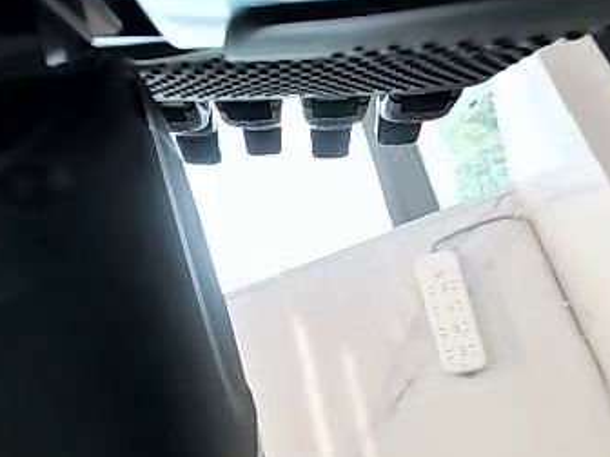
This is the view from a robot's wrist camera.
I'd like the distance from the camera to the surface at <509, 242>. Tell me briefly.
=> 39.1 in, roughly.
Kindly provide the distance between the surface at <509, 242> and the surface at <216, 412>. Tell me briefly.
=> Around 39.3 in.
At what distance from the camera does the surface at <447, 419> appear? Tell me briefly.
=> It's roughly 35.5 in from the lens.
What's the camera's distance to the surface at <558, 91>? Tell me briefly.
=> That's 18.0 in.
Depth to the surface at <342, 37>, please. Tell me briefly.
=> It's 2.7 in away.
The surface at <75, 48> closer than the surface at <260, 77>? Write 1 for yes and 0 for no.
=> 1
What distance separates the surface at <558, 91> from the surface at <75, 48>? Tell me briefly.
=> About 18.6 in, straight-line.
